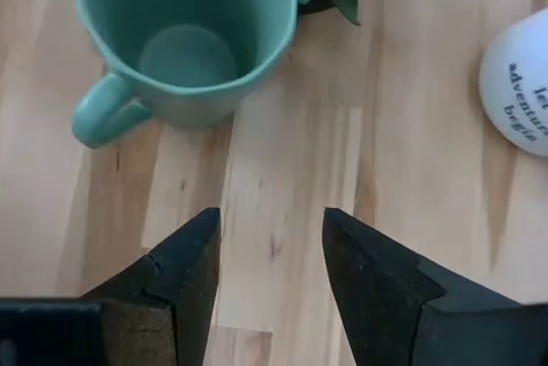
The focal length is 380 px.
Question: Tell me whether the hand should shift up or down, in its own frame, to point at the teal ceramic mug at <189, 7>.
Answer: up

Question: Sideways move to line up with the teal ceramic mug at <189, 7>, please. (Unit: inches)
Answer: 1.7 to the left

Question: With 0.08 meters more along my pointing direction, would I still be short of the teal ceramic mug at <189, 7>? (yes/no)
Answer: yes

